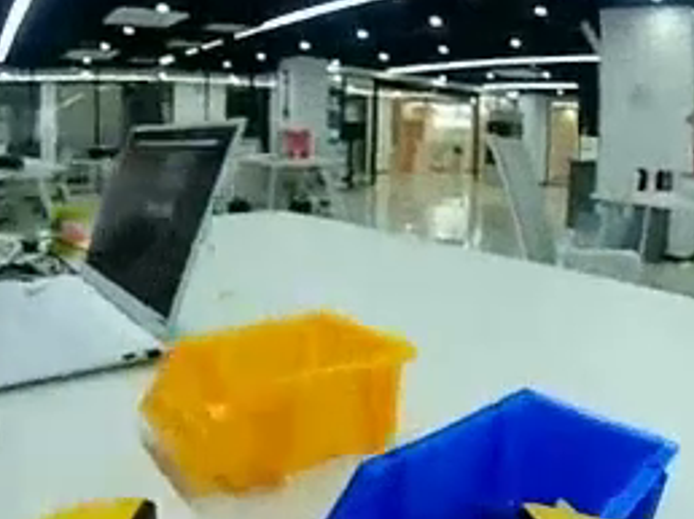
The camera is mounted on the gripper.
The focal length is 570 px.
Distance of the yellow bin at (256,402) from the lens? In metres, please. 0.339
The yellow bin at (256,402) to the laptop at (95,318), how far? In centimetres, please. 37.9
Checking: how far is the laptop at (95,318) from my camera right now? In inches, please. 25.0
